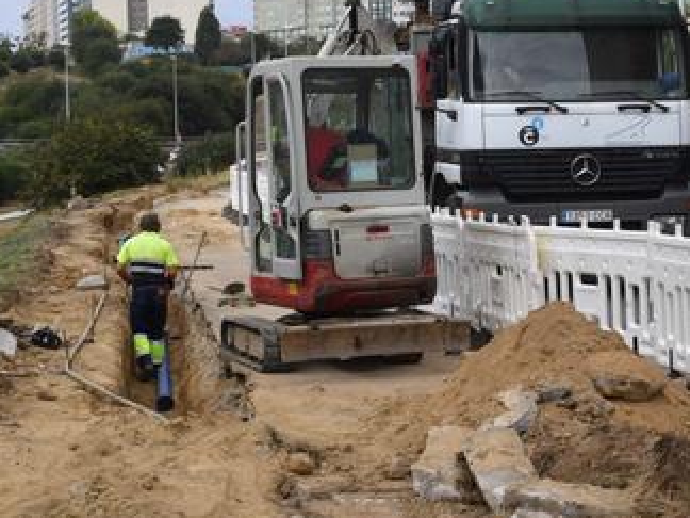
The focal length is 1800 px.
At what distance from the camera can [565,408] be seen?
37.6 ft

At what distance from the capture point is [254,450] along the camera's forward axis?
1197 centimetres

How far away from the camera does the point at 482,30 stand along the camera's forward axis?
20.7m

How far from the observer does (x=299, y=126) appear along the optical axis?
17.0 m

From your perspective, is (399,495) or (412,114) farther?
(412,114)

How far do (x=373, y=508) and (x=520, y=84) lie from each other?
11.0m

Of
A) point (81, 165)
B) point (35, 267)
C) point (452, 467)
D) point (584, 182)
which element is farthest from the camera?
point (81, 165)

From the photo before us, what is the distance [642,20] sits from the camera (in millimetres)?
20733

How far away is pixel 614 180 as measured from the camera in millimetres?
20685

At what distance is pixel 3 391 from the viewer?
48.9 feet

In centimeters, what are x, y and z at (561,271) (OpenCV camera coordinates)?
(200, 11, 1660)

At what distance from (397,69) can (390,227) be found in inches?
59.3

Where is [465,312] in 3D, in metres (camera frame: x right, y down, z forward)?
(1.31, 0.58, 19.74)

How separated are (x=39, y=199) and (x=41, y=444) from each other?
4452cm

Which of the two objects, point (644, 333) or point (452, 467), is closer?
point (452, 467)

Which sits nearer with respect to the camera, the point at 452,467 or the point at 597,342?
the point at 452,467

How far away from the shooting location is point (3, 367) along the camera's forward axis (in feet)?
53.7

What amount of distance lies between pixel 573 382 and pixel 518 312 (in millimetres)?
6069

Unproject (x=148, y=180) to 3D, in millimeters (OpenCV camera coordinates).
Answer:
(-6203, -2482, 58812)

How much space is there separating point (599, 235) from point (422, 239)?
2167 millimetres

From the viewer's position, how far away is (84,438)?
12775 millimetres

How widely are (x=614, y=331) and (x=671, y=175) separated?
697cm

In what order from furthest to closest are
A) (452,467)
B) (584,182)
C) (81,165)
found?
(81,165), (584,182), (452,467)
